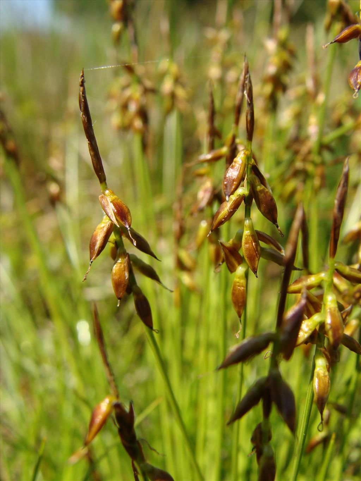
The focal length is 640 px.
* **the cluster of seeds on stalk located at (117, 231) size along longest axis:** 0.021 m.
